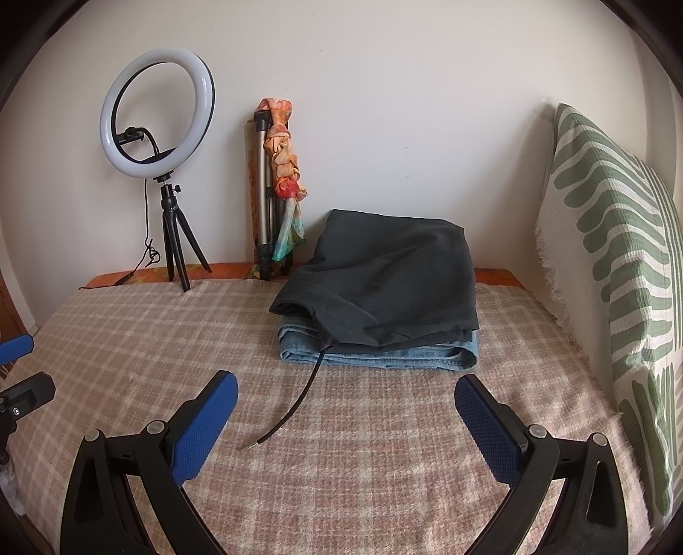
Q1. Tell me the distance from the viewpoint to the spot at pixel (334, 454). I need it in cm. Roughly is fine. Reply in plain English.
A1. The spot at pixel (334, 454) lies at roughly 21 cm from the camera.

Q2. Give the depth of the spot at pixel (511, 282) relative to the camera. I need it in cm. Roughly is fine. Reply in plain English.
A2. The camera is separated from the spot at pixel (511, 282) by 49 cm.

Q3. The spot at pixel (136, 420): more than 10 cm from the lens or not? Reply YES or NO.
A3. YES.

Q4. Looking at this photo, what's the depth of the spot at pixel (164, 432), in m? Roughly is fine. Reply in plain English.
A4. Seen from the camera, the spot at pixel (164, 432) lies at a depth of 0.06 m.

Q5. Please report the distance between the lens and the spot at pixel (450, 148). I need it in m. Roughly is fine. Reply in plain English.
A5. Along the camera's viewing axis, the spot at pixel (450, 148) is 0.40 m out.

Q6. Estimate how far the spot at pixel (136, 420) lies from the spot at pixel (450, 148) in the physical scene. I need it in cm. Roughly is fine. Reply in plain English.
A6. The spot at pixel (136, 420) lies at a distance from the spot at pixel (450, 148) of about 63 cm.

